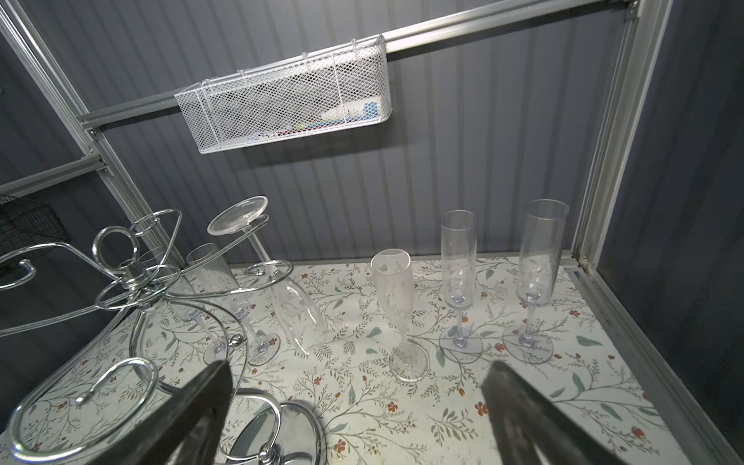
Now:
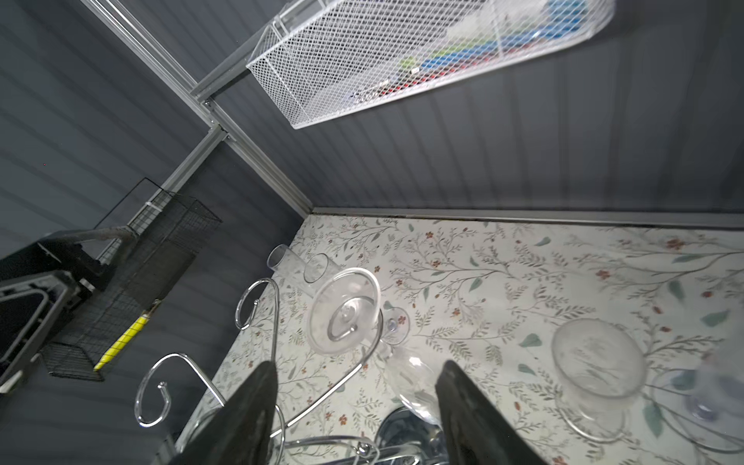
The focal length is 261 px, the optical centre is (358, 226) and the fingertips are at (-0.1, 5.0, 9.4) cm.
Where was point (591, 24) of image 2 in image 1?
[380, 116]
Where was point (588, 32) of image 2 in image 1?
[380, 119]
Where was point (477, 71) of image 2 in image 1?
[334, 129]
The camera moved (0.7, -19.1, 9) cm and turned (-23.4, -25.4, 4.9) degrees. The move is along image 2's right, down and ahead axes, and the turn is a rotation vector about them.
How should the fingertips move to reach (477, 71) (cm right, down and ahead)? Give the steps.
Match in image 1: (334, 129)
Lens distortion: small
Corrected for the turn = (334, 129) rotated by (23.4, 25.4, -4.9) degrees = (449, -40)
Parallax in y = -40 - 71 = -111 px
Pixels from centre = -40 - 226 = -266 px
Depth = (focal length · move down - pixels from centre · move ahead) / parallax = (261 · (-19.1) - (-266) · 9) / (-111) = (-4985.1 - (-2394)) / (-111) = -2591.1 / (-111) = 23.3 cm
Right of the camera ≈ 10.7 cm
Down from the camera ≈ -13.0 cm
From the fingertips = (right, down, depth) - fingertips = (10.7, -13.0, 23.3) - (-0.1, 5.0, 9.4) = (10.8, -18.0, 13.9) cm
Would closing now pinch that exact spot? no
